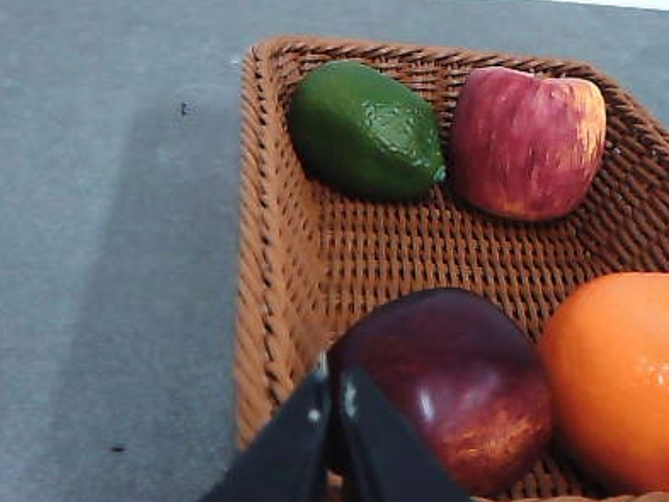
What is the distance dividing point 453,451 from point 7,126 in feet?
1.057

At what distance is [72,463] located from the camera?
25.0cm

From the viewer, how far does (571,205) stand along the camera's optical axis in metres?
0.352

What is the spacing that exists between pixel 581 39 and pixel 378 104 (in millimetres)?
376

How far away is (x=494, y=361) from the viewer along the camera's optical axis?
209 mm

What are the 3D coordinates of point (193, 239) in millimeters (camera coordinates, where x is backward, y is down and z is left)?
(-354, -6, 65)

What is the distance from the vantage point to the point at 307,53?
1.301ft

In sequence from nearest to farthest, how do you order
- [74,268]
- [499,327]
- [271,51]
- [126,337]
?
[499,327] → [126,337] → [74,268] → [271,51]

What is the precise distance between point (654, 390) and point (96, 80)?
0.380 m

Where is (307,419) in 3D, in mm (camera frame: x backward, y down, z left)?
(-108, 23, 4)

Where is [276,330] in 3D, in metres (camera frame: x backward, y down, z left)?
(-0.213, 0.022, 0.016)

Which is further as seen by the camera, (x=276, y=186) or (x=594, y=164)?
(x=594, y=164)

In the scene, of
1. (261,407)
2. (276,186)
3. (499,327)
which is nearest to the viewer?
(261,407)

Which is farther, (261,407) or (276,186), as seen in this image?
(276,186)

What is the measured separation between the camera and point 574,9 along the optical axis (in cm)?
72.5

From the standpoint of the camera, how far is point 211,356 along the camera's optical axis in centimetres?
29.5

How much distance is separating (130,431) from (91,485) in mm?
23

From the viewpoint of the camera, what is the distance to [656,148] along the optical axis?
1.143 ft

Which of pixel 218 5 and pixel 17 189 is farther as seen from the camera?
pixel 218 5

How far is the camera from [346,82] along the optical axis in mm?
357

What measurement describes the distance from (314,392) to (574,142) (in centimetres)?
25.4

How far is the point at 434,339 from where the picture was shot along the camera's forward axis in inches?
8.24

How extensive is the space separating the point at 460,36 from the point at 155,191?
13.45 inches
